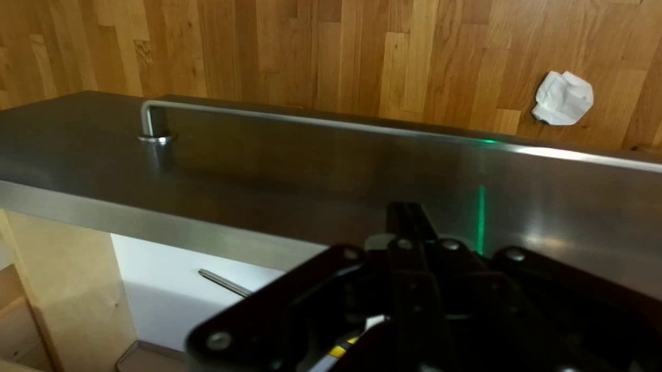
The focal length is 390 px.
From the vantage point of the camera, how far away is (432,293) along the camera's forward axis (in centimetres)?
9.5

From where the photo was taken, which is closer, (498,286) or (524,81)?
(498,286)

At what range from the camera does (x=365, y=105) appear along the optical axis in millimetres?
1016

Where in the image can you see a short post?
(156, 122)

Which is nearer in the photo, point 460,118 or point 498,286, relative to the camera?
point 498,286

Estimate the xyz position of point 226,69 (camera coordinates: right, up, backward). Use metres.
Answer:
(-0.288, 0.324, -1.085)

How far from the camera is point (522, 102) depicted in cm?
91.5

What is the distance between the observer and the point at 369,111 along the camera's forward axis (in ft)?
3.340

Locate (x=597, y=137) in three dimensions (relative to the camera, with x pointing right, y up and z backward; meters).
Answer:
(0.614, 0.111, -0.900)

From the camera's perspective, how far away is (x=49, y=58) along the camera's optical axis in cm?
123.6

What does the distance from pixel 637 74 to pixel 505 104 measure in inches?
10.27

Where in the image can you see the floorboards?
[350, 47]

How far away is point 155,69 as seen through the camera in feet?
3.756

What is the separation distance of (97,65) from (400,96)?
92.2 centimetres

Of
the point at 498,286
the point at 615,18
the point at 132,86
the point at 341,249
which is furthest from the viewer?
the point at 132,86

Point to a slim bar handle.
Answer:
[308,119]

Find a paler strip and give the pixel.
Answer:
(148, 225)

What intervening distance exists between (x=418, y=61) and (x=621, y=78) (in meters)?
0.433

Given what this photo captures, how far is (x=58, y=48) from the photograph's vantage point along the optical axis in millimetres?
1214

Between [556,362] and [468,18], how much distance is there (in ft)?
3.099

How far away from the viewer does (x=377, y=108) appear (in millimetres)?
1011
